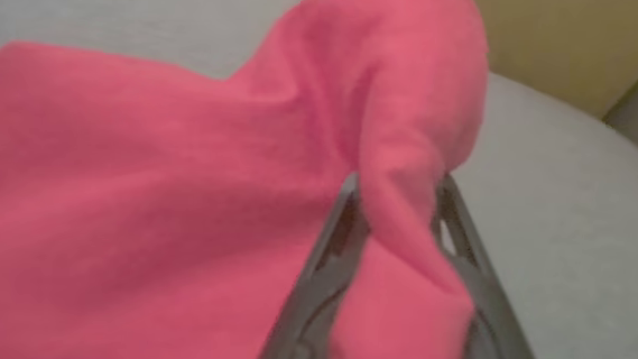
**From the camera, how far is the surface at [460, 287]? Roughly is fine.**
7 centimetres

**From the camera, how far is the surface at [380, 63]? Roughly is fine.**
10 centimetres

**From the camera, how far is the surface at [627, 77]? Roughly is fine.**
47 centimetres

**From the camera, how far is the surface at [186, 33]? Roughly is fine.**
27 centimetres

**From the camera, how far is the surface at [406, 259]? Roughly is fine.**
8 centimetres

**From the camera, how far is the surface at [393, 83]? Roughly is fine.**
9 centimetres

